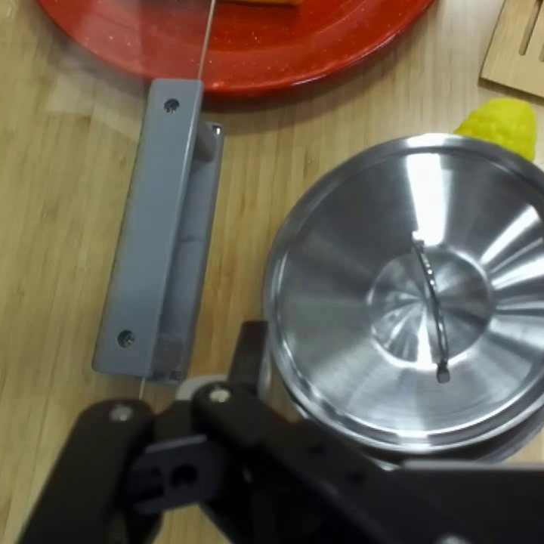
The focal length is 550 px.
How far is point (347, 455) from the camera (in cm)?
9.0
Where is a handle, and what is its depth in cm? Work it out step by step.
Pixel: (419, 244)
Edges: (420, 240), (446, 382)
Size in pixels = sqrt((446 - 420)**2 + (382 - 240)**2) = 144 px
Real size ~ 5.3 cm
Distance = focal length * real size / size in pixels = 550 * 5.3 / 144 = 20.2 cm
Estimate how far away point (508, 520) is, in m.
0.084
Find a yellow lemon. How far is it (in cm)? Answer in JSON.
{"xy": [499, 123], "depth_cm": 19.6}
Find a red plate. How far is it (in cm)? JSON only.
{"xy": [281, 46], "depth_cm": 30.8}
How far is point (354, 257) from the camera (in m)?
0.197
